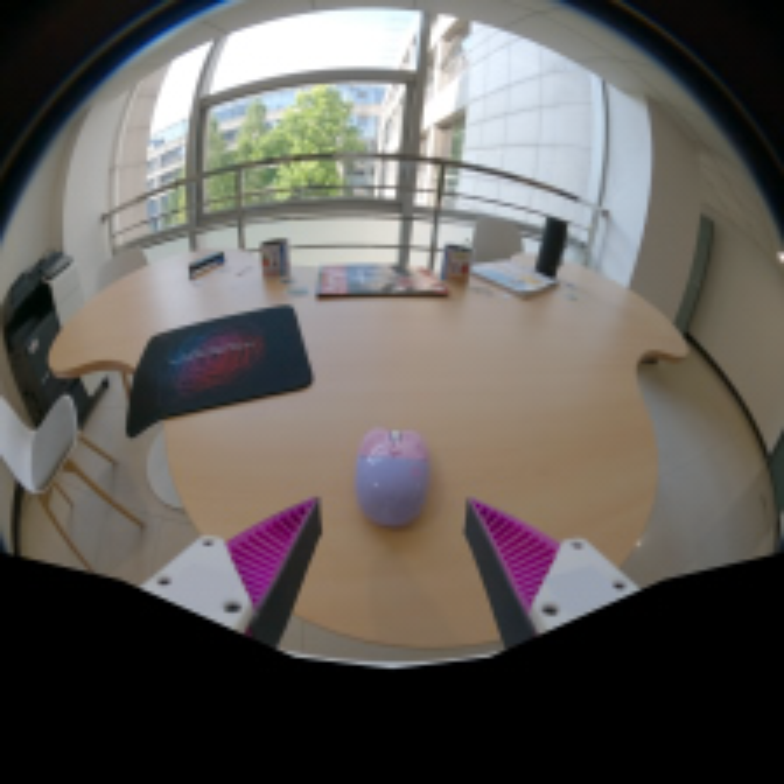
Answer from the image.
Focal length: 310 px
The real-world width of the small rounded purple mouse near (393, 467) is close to 0.060 metres.
